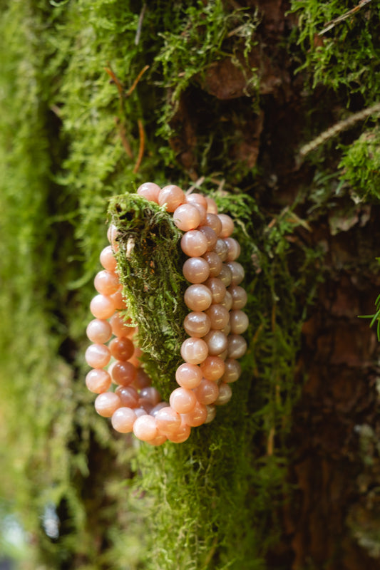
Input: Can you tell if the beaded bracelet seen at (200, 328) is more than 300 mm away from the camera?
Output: no
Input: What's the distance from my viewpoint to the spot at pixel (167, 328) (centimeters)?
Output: ~18.6 cm
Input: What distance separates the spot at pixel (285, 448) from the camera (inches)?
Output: ~9.5 in
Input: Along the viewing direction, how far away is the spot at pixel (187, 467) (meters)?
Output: ~0.205 m
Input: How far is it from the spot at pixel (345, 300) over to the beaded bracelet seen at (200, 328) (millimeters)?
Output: ~69 mm
